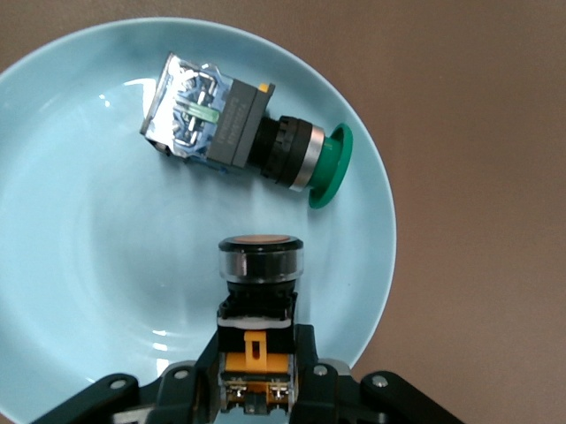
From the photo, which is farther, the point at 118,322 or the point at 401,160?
the point at 401,160

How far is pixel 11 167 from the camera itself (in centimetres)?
13.5

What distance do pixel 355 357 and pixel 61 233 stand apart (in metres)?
0.141

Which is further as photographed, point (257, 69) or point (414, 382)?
point (414, 382)

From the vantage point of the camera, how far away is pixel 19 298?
5.55 inches

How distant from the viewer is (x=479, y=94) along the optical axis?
0.183m

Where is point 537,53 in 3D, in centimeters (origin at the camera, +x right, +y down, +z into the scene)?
(13.9, -9.0, 18.8)

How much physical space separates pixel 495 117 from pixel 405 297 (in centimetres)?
11.0

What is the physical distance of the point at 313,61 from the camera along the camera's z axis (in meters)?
0.162

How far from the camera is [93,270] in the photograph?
147 millimetres

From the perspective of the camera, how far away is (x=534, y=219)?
0.648ft

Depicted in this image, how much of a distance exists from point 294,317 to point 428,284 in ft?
0.307

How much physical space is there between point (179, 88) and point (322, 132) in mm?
57

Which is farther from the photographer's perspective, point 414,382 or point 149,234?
point 414,382

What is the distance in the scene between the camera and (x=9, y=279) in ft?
0.457

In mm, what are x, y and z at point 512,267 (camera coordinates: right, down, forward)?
(131, 30, 197)

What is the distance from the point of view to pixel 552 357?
0.683 feet
